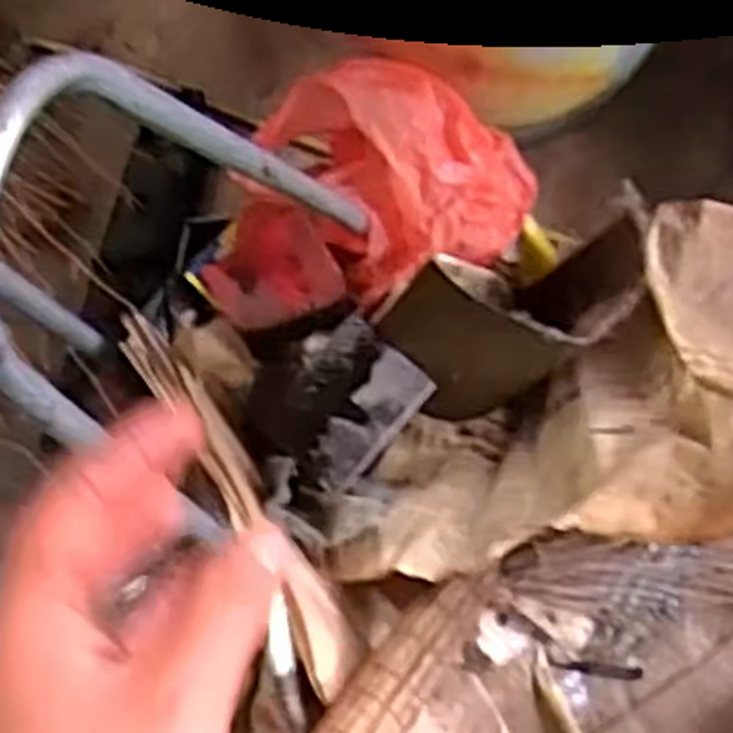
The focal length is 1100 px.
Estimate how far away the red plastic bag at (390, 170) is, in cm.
68.2
